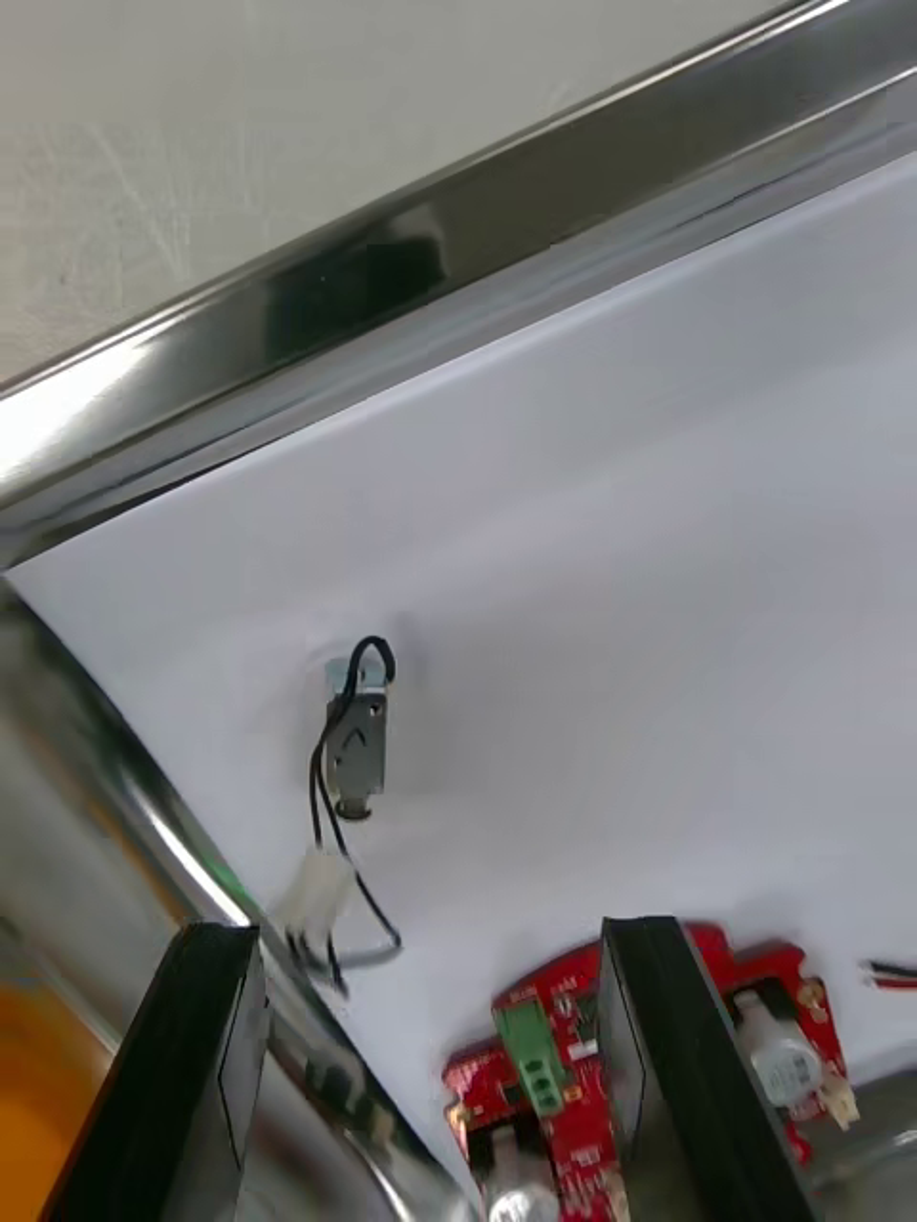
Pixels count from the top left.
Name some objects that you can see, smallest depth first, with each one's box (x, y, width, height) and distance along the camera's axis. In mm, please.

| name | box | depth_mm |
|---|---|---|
| small motor with wires | [275, 636, 126, 361] | 133 |
| red circuit board | [443, 924, 403, 298] | 169 |

